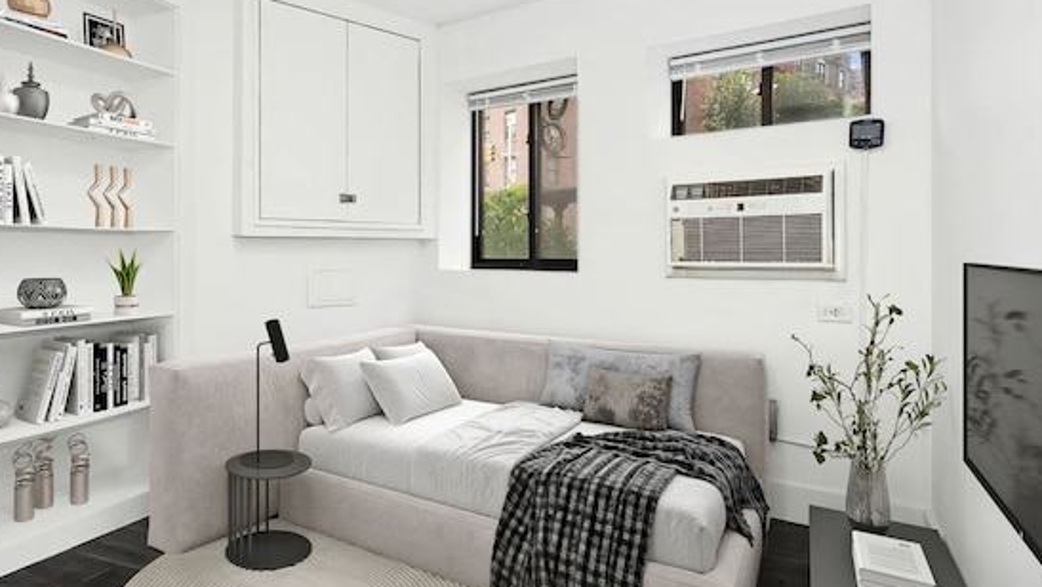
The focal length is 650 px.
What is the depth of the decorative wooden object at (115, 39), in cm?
286.8
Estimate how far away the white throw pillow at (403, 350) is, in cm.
334.8
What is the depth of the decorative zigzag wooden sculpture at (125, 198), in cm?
311.3
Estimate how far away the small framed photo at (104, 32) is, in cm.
297.9
